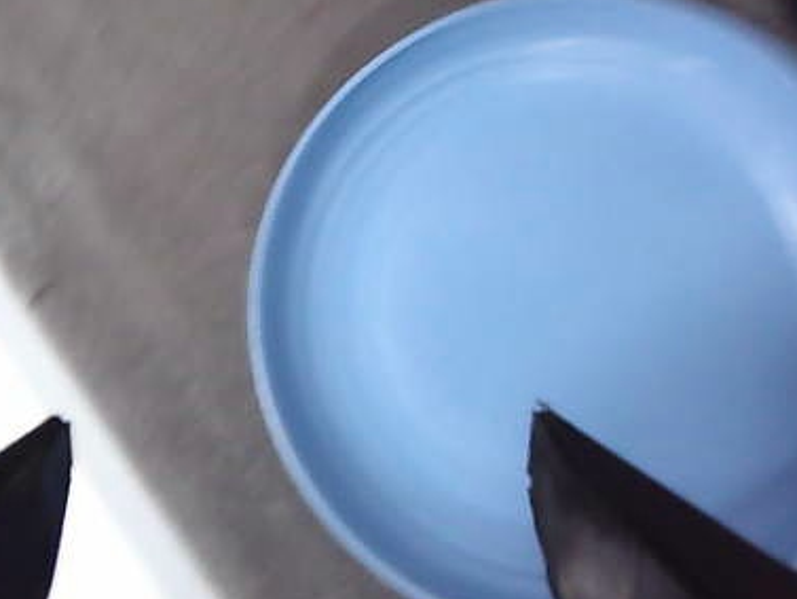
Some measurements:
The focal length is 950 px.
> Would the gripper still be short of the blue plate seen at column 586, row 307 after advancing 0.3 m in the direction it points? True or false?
false
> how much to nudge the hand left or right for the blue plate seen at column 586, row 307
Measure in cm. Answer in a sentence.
With respect to the gripper tips, the lateral displacement of the blue plate seen at column 586, row 307 is 9.5 cm to the right.
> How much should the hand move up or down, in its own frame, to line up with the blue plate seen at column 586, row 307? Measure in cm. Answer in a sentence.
In the gripper's own frame, the vertical correction needed to align with the blue plate seen at column 586, row 307 is 6.9 cm down.
